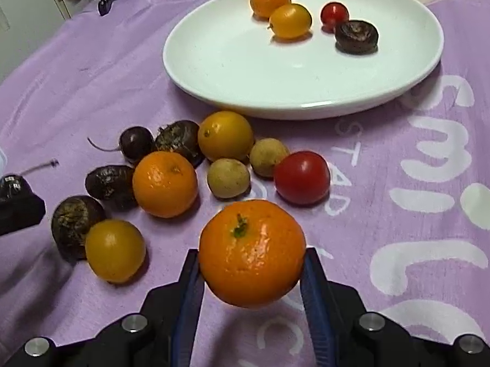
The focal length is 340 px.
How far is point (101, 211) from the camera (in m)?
0.201
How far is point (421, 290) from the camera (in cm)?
14.8
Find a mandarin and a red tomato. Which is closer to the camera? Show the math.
Mandarin: at (251, 251), depth: about 10.3 cm
Red tomato: at (302, 176), depth: about 18.5 cm
Depths: 10.3 < 18.5
Closer: mandarin
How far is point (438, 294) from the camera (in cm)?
14.4
